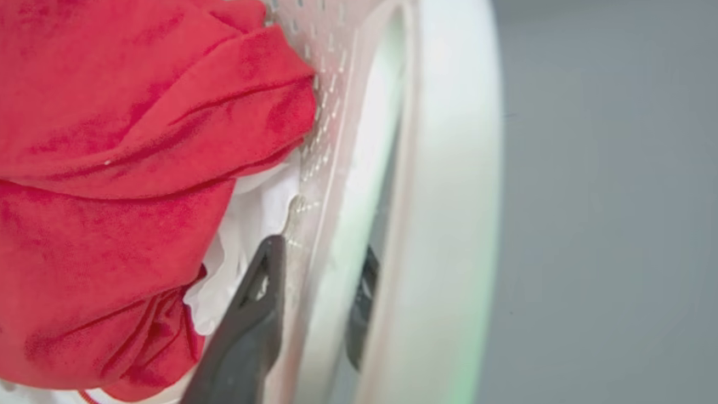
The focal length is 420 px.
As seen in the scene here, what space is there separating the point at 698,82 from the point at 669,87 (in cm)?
4.0

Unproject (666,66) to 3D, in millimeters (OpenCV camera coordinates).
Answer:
(345, -152, 513)

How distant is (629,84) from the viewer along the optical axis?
502mm

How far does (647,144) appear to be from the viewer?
1.625ft

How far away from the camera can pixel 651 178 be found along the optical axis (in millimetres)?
489

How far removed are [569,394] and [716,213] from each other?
0.885ft

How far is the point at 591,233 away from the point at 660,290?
0.093 metres

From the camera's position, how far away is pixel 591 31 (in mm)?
504

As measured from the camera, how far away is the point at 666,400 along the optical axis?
432mm

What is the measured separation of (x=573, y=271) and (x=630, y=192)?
112mm

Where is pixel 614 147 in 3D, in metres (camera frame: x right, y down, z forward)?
(0.276, -0.058, 0.489)

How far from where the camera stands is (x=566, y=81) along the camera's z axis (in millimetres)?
490

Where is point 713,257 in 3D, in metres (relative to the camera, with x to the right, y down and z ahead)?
(0.382, 0.060, 0.485)

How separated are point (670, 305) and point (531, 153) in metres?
0.215

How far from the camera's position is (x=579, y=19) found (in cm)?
50.3

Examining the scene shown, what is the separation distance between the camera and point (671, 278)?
471 millimetres

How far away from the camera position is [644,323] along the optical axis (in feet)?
1.489

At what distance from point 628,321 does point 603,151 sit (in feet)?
0.590
